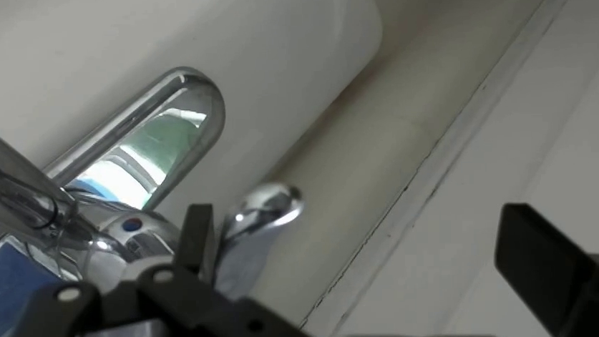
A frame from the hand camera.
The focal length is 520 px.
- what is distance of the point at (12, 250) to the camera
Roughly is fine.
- Somewhere near 25 cm.
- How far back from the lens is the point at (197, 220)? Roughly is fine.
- It's 14 cm away.
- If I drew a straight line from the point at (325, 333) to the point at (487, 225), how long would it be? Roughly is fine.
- Approximately 11 cm.
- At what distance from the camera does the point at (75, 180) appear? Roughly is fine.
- About 26 cm from the camera.
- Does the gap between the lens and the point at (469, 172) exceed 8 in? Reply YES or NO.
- YES.
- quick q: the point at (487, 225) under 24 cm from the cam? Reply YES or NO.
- NO.
